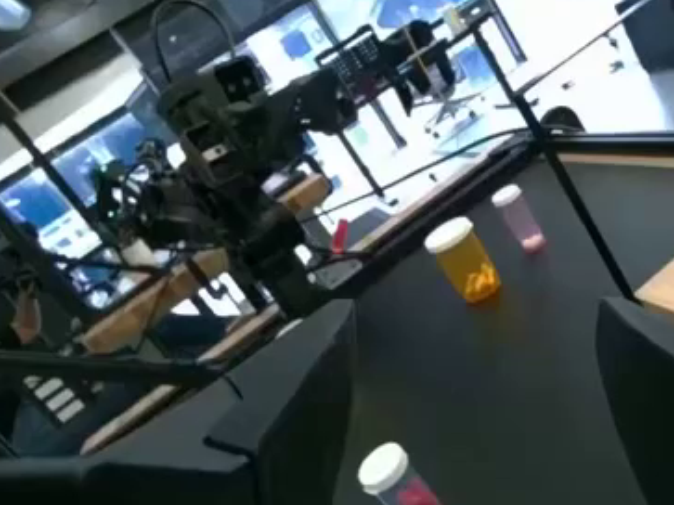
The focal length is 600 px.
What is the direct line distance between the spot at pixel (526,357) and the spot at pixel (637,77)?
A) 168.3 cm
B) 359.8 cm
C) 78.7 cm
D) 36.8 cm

B)

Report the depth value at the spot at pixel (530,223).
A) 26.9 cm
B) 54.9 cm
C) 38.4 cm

B)

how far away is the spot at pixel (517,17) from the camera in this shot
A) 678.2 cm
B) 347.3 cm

B)

